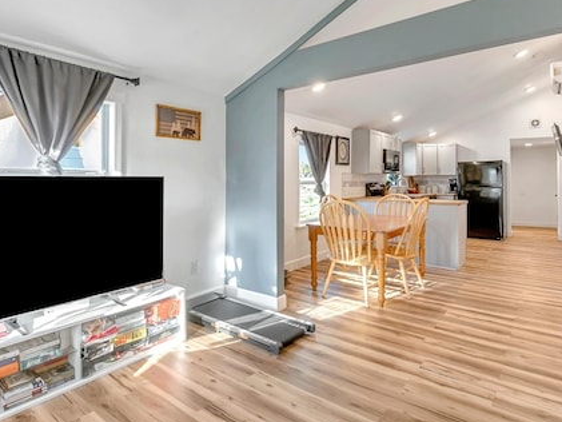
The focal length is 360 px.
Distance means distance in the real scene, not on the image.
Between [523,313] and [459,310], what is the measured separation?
54cm

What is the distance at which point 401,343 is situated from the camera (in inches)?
110

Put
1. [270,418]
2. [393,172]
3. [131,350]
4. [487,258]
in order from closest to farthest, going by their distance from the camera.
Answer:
1. [270,418]
2. [131,350]
3. [487,258]
4. [393,172]

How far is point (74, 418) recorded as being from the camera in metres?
1.79

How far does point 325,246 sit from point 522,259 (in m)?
2.97

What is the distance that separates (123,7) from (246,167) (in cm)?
173

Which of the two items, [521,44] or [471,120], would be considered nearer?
[521,44]

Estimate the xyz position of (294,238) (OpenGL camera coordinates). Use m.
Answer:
(0.16, -0.37, -5.02)

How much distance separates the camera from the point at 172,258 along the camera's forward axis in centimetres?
314

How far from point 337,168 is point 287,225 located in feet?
5.28

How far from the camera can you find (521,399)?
7.08 ft

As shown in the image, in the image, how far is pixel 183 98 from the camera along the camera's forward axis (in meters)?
3.16

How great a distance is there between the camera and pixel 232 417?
1864 mm

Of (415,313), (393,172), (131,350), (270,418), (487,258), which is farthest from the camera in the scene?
(393,172)

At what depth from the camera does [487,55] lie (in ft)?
16.0

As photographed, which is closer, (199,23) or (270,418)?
(270,418)

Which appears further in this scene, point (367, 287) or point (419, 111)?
point (419, 111)

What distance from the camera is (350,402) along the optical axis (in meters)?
2.05

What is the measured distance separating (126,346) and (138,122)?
5.66 feet

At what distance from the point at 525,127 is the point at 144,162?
7.81m

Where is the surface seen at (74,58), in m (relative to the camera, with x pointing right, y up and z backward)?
(-1.48, 1.09, -2.36)

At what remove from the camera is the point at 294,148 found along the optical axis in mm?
4964

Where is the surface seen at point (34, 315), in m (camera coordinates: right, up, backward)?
(-1.58, -0.67, -2.13)
